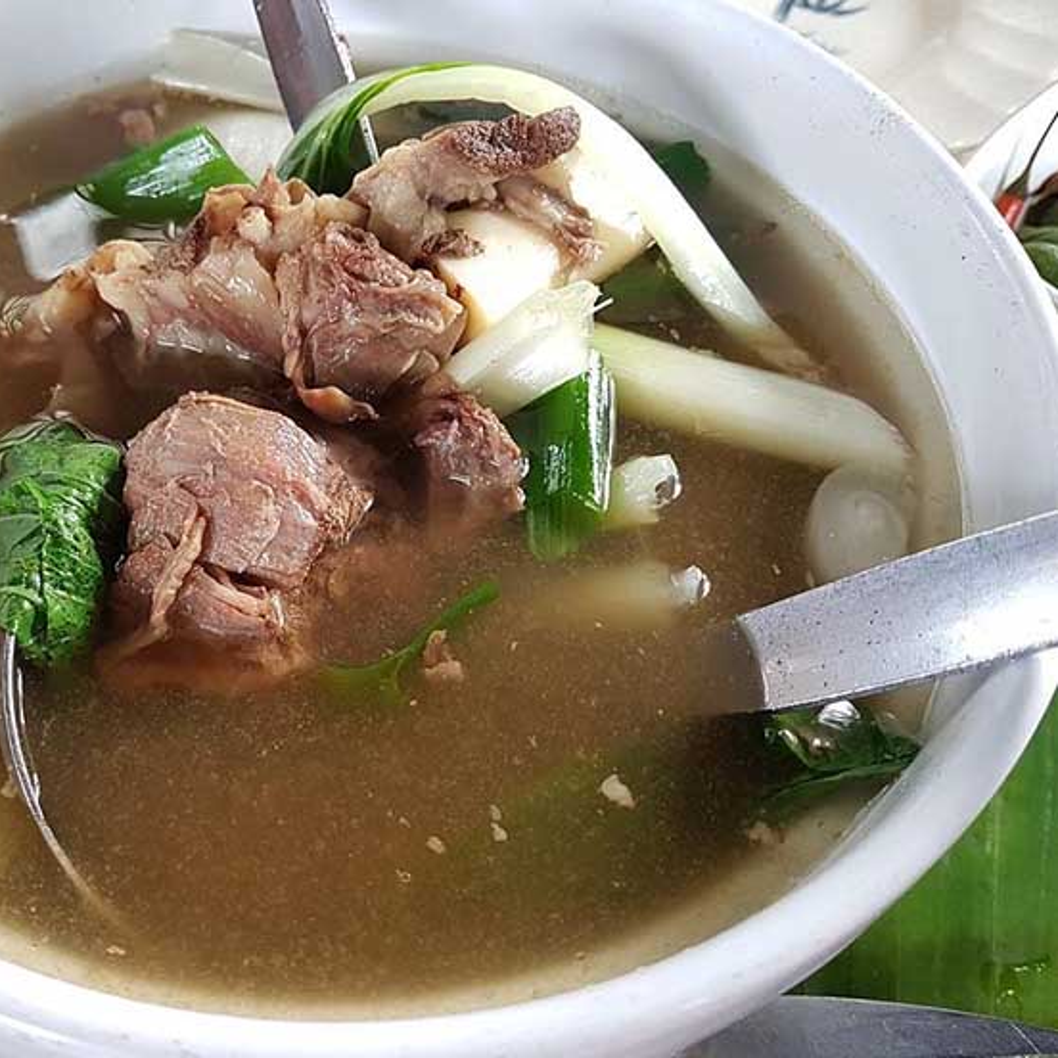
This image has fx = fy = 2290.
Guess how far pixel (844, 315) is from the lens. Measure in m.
0.45

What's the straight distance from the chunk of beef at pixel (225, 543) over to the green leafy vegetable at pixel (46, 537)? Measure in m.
0.03

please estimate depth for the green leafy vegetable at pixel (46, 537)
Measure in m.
0.40

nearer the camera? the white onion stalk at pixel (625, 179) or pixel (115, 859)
pixel (115, 859)

